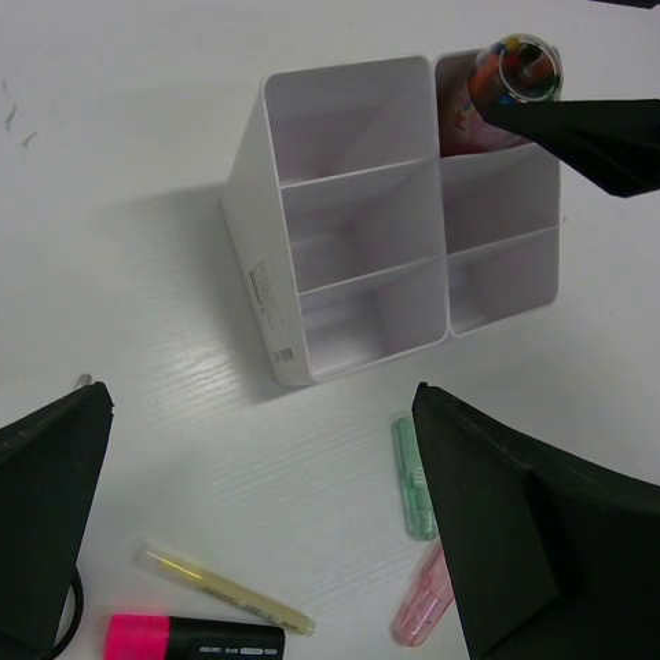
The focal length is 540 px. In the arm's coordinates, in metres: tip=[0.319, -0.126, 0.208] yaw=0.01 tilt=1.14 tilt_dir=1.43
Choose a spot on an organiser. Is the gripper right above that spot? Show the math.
Organiser: at (266, 297)
Spot straight below the gripper: (175, 436)
Offset right in the picture: about 0.046 m
Offset up in the picture: about 0.082 m
Picture right, in the arm's axes = (cos(yaw), sin(yaw)) = (cos(0.01), sin(0.01)) = (1.000, 0.010)
Picture up, in the arm's axes = (-sin(yaw), cos(yaw)) = (-0.010, 1.000)
Move = offset right * picture right + offset up * picture up = 0.046 * (1.000, 0.010) + 0.082 * (-0.010, 1.000) = (0.045, 0.082) m
Target = tip + move = (0.319, -0.126) + (0.045, 0.082) = (0.364, -0.044) m
Length of the move = sqrt(0.045^2 + 0.082^2) = 0.094 m
Lined up (within 0.02 m)? 0.094 >= 0.02, so no
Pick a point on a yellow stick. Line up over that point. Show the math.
Yellow stick: at (230, 590)
Spot straight below the gripper: (175, 436)
Offset right in the picture: about 0.036 m
Offset up in the picture: about -0.091 m
Picture right, in the arm's axes = (cos(yaw), sin(yaw)) = (cos(0.01), sin(0.01)) = (1.000, 0.010)
Picture up, in the arm's axes = (-sin(yaw), cos(yaw)) = (-0.010, 1.000)
Move = offset right * picture right + offset up * picture up = 0.036 * (1.000, 0.010) + (-0.091) * (-0.010, 1.000) = (0.037, -0.091) m
Target = tip + move = (0.319, -0.126) + (0.037, -0.091) = (0.356, -0.217) m
Length of the move = sqrt(0.037^2 + (-0.091)^2) = 0.098 m
Lined up already (within 0.02 m)? 0.098 >= 0.02, so no
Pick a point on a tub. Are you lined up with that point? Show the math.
Tub: at (512, 77)
Spot straight below the gripper: (175, 436)
Offset right in the picture: about 0.141 m
Offset up in the picture: about 0.170 m
Picture right, in the arm's axes = (cos(yaw), sin(yaw)) = (cos(0.01), sin(0.01)) = (1.000, 0.010)
Picture up, in the arm's axes = (-sin(yaw), cos(yaw)) = (-0.010, 1.000)
Move = offset right * picture right + offset up * picture up = 0.141 * (1.000, 0.010) + 0.170 * (-0.010, 1.000) = (0.139, 0.171) m
Target = tip + move = (0.319, -0.126) + (0.139, 0.171) = (0.458, 0.045) m
Length of the move = sqrt(0.139^2 + 0.171^2) = 0.220 m
Lined up (within 0.02 m)? 0.220 >= 0.02, so no
